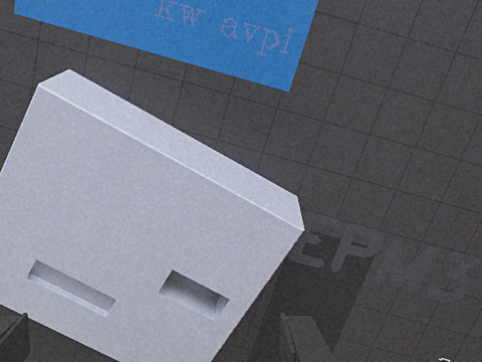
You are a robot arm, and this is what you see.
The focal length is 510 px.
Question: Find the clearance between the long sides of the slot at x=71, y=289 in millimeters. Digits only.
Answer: 8

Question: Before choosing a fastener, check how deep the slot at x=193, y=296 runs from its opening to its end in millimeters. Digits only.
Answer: 11

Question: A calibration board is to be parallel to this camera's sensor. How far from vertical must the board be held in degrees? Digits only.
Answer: 69

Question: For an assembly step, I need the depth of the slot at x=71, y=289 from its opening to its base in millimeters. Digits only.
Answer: 3

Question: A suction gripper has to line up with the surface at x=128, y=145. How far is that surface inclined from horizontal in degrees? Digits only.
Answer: 0

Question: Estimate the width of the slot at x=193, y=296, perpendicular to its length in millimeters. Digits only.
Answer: 10

